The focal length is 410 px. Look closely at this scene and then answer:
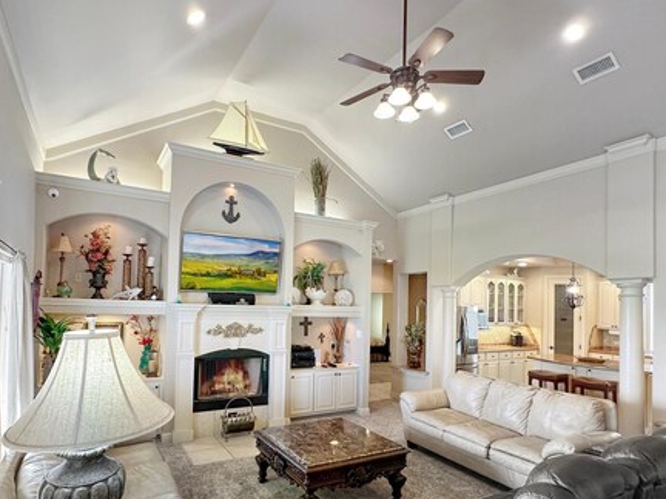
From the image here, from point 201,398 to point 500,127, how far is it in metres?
5.08

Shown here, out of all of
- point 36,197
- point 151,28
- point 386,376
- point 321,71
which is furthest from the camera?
point 386,376

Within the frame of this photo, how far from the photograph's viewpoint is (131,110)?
5224mm

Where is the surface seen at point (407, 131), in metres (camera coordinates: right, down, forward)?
(1.02, -1.61, 6.01)

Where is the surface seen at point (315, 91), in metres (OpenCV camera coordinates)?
(-0.28, -2.10, 5.79)

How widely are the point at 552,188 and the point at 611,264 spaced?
123 cm

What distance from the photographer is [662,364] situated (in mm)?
4332

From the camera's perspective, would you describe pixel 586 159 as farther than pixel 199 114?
No

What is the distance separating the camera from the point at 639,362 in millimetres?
4607

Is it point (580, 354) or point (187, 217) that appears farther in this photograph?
point (580, 354)

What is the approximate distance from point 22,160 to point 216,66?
8.04 ft

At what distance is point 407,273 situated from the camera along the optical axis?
7689 mm

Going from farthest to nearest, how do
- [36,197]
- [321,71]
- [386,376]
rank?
[386,376], [321,71], [36,197]

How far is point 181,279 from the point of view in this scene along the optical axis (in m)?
5.08

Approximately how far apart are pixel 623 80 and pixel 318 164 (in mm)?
3925

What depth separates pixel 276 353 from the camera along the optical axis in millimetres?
5523

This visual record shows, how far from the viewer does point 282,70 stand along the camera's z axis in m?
5.34

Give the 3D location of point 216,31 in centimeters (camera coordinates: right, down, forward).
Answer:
(-116, -210, 416)

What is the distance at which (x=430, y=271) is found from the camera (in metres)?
7.13

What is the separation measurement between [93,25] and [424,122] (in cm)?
393

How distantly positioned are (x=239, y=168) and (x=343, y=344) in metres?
3.31

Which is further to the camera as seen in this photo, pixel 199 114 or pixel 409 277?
pixel 409 277

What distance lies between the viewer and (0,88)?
9.14 ft
